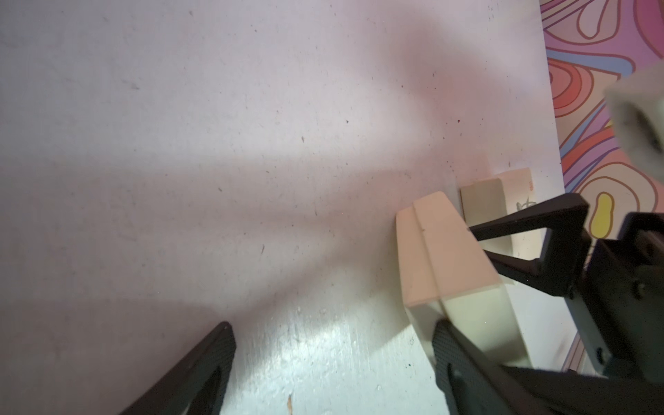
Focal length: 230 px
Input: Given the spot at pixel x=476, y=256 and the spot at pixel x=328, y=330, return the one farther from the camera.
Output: The spot at pixel x=328, y=330
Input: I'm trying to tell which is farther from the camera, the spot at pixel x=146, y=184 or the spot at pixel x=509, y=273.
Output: The spot at pixel x=509, y=273
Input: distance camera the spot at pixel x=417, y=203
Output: ~0.162 m
